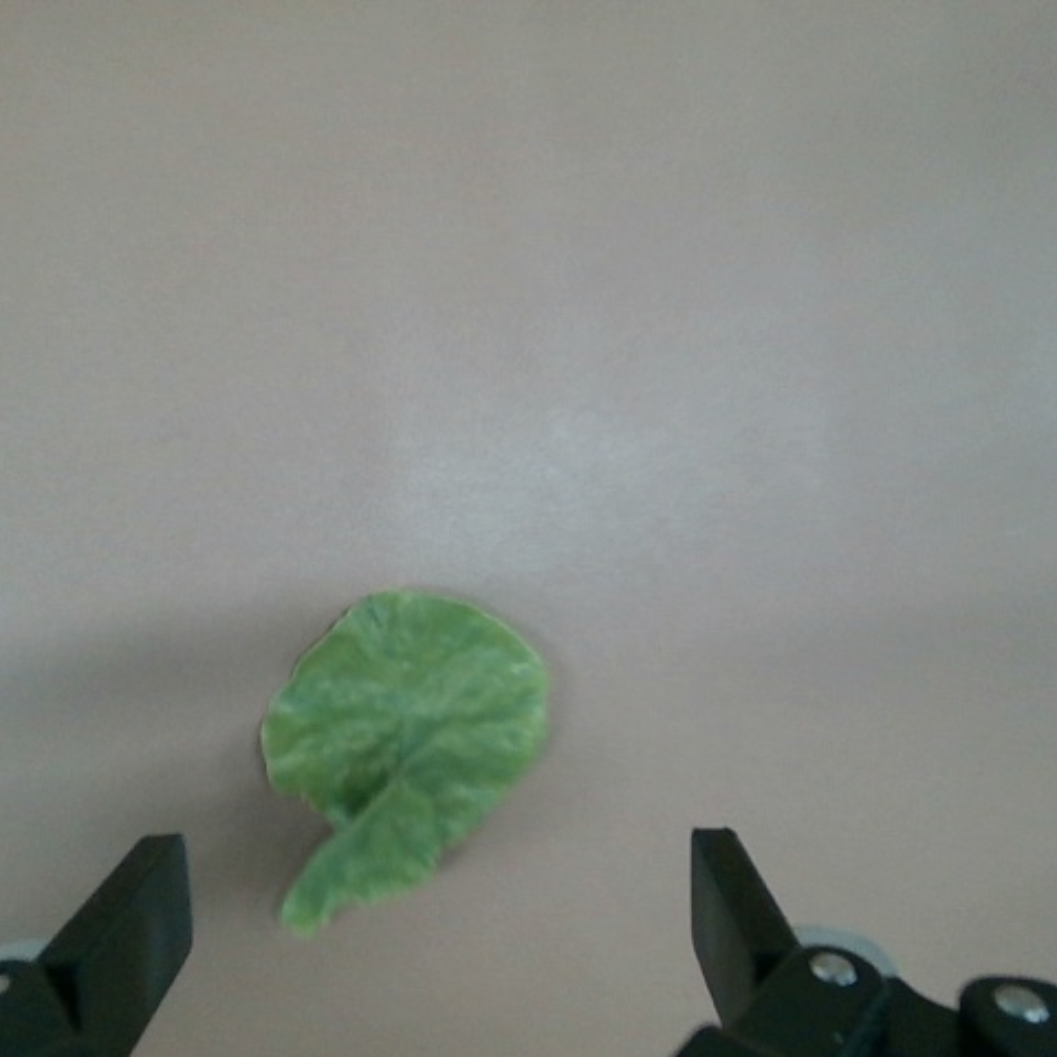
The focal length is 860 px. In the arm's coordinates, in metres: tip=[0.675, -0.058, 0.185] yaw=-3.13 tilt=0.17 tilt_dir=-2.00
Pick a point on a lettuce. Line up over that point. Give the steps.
Lettuce: at (406, 758)
Spot straight below the gripper: (434, 694)
Offset right in the image ≈ -0.011 m
Offset up in the image ≈ -0.026 m
Image right, in the arm's axes = (cos(yaw), sin(yaw)) = (cos(-3.13), sin(-3.13)) = (-1.000, -0.012)
Image up, in the arm's axes = (-sin(yaw), cos(yaw)) = (0.012, -1.000)
Move = offset right × image right + offset up × image up = -0.011 × (-1.000, -0.012) + (-0.026) × (0.012, -1.000) = (0.011, 0.026) m
Goal = tip + move = (0.675, -0.058) + (0.011, 0.026) = (0.686, -0.032) m
Length of the move = √(0.011² + 0.026²) = 0.028 m
Lined up before moving (within 0.02 m)? 0.028 ≥ 0.02, so no
